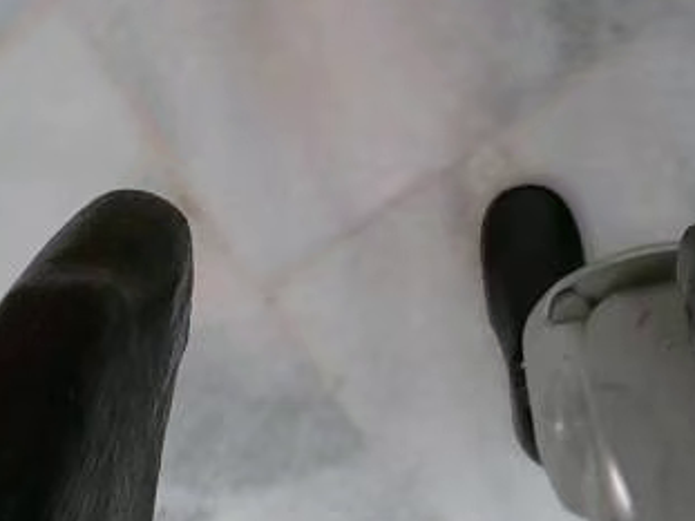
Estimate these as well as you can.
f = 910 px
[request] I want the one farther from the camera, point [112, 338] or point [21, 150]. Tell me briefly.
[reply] Between point [112, 338] and point [21, 150], the more distant from the lens is point [21, 150].
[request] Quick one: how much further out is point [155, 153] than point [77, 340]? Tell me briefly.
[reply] Behind point [77, 340], at a greater camera distance, sits point [155, 153], by 57.7 cm.
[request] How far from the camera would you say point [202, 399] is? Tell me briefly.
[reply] Relative to the camera, point [202, 399] sits at a depth of 66.4 cm.
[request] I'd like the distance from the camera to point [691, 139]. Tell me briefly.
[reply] Measured from the camera, point [691, 139] is 60.5 cm away.
